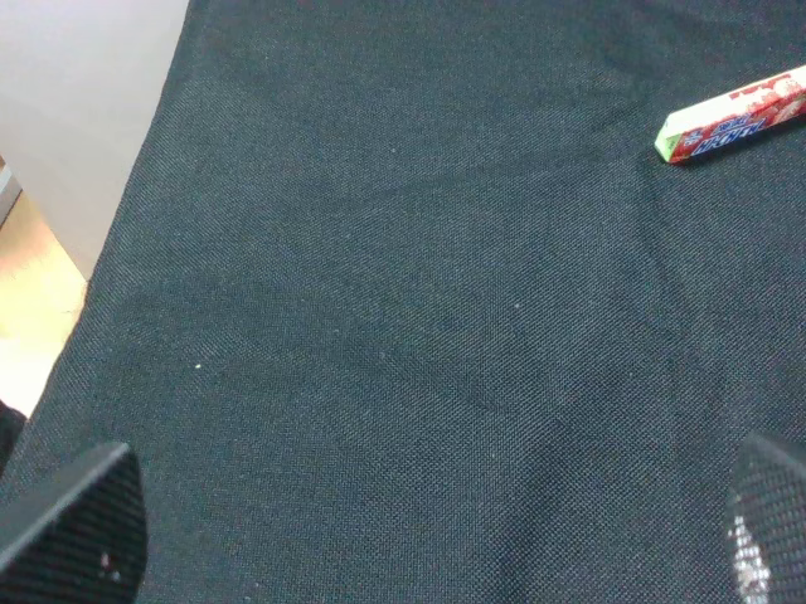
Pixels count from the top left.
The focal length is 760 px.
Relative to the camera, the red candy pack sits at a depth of forty-five centimetres.
